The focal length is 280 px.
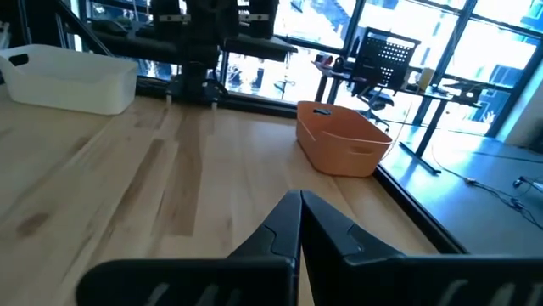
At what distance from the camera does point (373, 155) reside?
18.86 inches

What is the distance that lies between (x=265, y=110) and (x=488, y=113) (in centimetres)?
504.7

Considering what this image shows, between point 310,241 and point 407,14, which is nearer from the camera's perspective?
point 310,241

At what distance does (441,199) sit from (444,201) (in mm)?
41

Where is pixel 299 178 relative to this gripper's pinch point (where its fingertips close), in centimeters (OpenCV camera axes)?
(2.8, 2.2, 35.4)

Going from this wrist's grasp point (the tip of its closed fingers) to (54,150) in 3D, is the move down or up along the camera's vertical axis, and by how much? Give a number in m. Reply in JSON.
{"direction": "up", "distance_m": 0.024}

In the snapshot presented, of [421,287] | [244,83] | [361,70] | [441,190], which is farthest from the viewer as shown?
[244,83]

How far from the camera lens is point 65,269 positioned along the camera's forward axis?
9.16 inches

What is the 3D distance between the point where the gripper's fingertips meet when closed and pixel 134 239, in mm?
237

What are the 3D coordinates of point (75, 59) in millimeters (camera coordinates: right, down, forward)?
(-429, -203, 582)

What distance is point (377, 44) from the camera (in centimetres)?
229.2

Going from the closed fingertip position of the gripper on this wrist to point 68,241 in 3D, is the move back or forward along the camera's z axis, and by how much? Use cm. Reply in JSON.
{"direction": "forward", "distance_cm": 14.7}

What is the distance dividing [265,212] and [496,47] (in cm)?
497.5

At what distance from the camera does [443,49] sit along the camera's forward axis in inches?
149.39

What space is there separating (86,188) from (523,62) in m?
5.514

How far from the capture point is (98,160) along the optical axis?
38.2cm

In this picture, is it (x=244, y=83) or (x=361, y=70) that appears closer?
(x=361, y=70)

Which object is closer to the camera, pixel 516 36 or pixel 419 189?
pixel 419 189

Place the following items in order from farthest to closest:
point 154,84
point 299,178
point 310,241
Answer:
point 154,84 → point 299,178 → point 310,241

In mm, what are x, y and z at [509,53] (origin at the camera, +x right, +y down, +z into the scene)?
(3359, -1455, 3936)

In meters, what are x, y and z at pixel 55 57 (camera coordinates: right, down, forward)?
(-0.462, -0.201, 0.568)

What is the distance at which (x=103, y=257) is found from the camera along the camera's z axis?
0.250 metres

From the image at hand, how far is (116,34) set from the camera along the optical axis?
0.915m

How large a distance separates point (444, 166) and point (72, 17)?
3.546 m

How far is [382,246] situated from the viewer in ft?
0.207

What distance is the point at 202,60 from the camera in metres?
0.643

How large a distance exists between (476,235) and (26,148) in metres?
2.519
